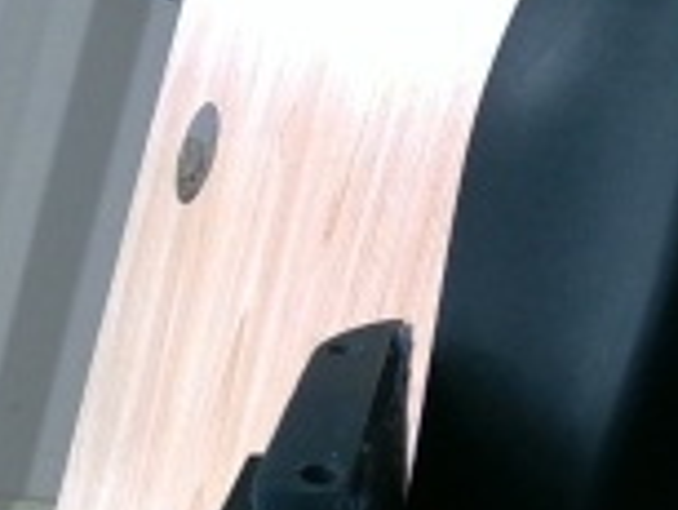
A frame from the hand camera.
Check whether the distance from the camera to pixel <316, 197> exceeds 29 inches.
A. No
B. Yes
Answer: A.
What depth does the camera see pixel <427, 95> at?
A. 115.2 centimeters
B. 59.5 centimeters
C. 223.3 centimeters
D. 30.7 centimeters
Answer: D.
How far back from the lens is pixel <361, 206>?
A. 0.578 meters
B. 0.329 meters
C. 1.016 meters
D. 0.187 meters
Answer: B.
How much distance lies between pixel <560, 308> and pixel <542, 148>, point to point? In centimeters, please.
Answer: 1.3 centimeters
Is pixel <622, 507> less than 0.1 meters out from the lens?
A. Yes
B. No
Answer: A.
